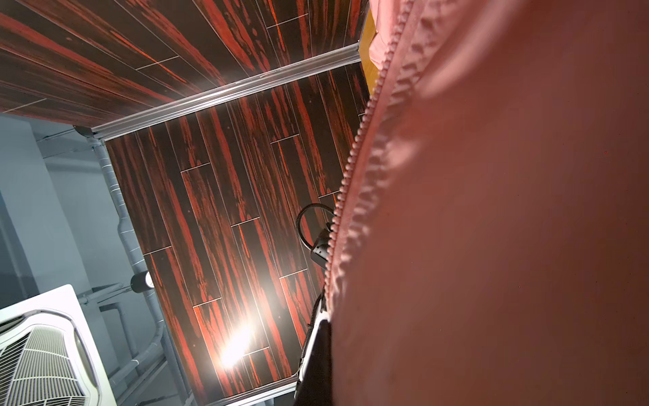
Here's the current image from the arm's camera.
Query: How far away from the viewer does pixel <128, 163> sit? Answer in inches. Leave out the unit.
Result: 31.5
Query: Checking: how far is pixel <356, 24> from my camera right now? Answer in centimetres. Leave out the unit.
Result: 68.0
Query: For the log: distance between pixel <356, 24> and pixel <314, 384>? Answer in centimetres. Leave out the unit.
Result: 82.6
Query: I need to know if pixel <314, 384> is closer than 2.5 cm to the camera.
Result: Nope
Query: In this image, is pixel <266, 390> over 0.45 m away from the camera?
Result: Yep
